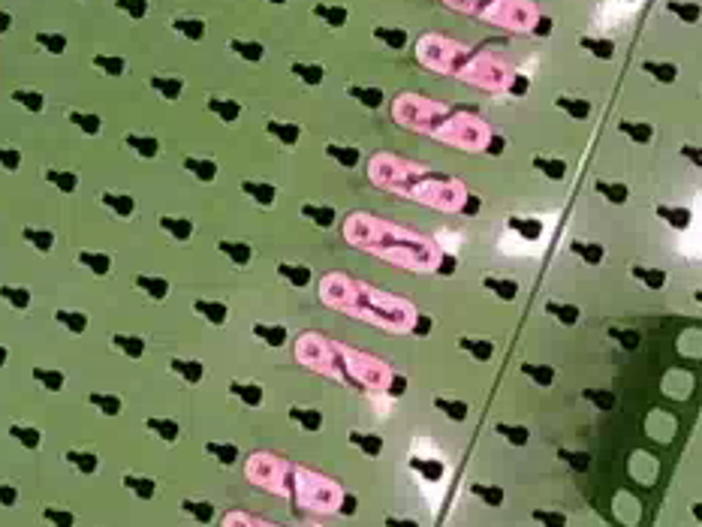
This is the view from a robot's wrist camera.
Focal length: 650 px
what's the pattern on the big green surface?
It has regular rows of dark keyhole-shaped slots.

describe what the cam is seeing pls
A line of pink rounded pieces with dark curved marks sits on a green panel full of keyhole slots, with a darker green part with pale round spots at the right edge.

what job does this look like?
Placing or removing parts on a pegboard

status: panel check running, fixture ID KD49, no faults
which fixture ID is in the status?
KD49

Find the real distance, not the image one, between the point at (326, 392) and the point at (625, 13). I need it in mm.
352 mm

